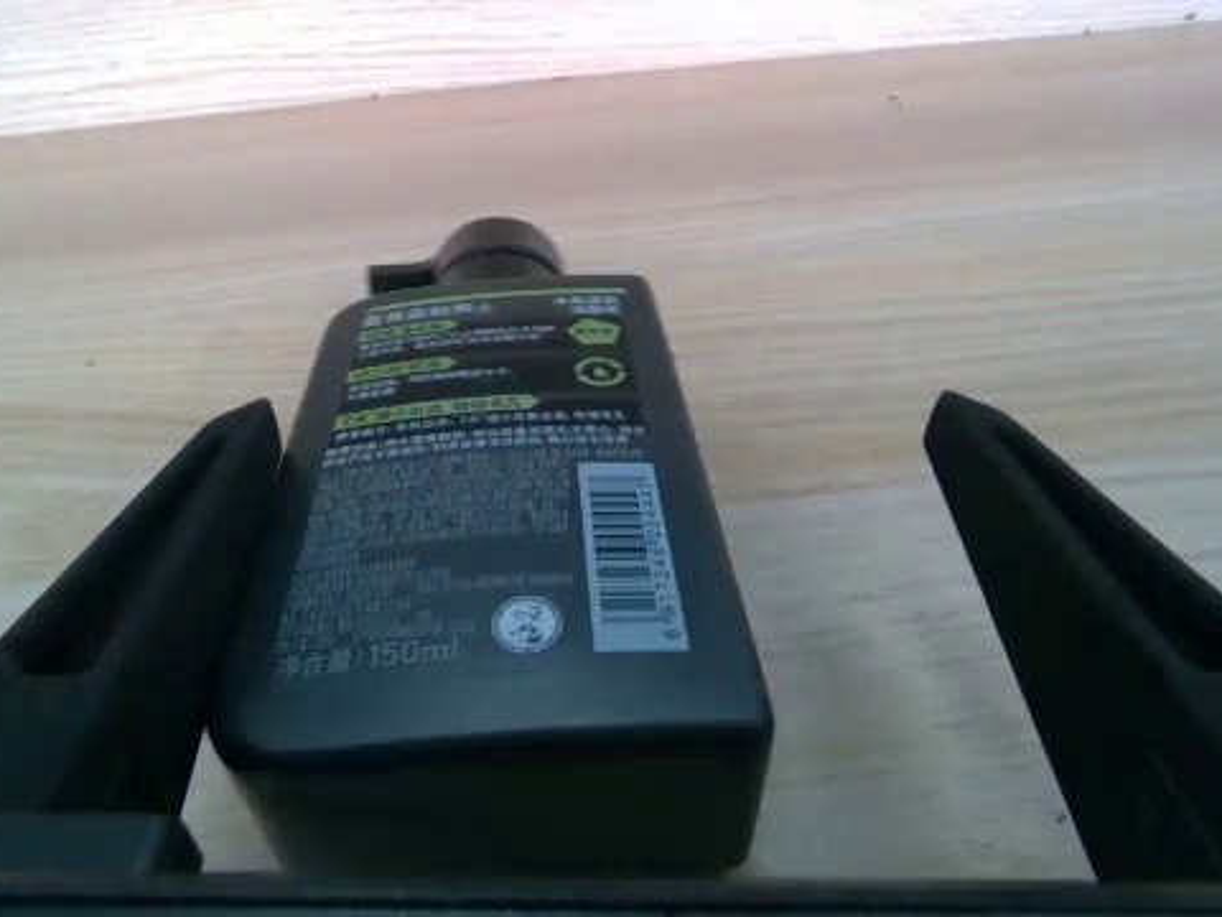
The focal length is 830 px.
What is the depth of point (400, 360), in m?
0.135
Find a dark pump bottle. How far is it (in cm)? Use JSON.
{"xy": [492, 711], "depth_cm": 8.6}
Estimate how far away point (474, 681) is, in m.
0.089
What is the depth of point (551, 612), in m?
0.095
